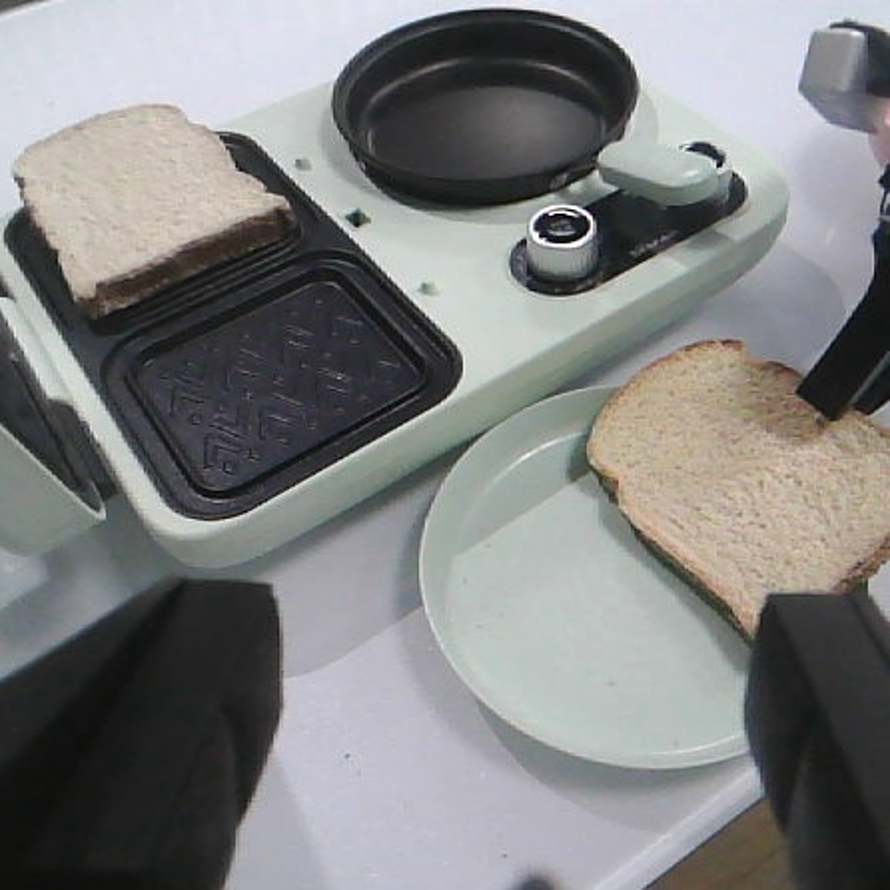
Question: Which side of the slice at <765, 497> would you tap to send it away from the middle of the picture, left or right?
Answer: left

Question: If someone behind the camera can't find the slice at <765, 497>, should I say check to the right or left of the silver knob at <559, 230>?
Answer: right

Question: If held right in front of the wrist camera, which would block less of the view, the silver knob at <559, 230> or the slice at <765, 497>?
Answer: the silver knob

